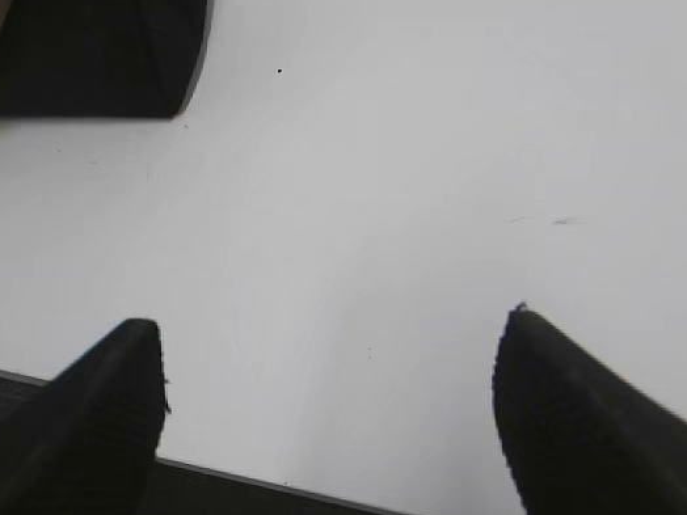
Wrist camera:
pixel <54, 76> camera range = 38.3 cm
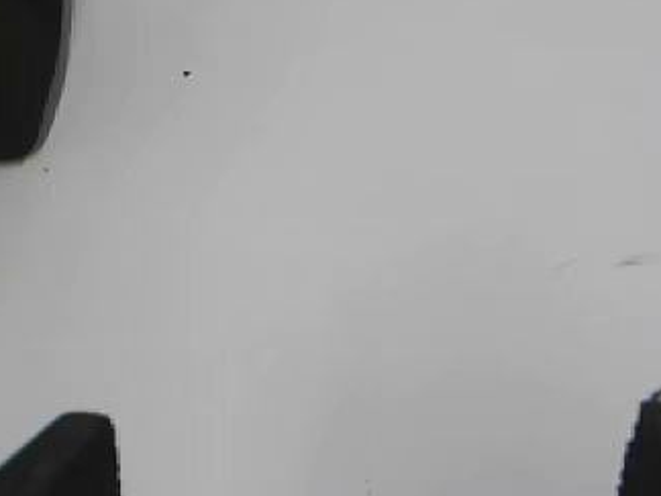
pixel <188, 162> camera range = 42.4 cm
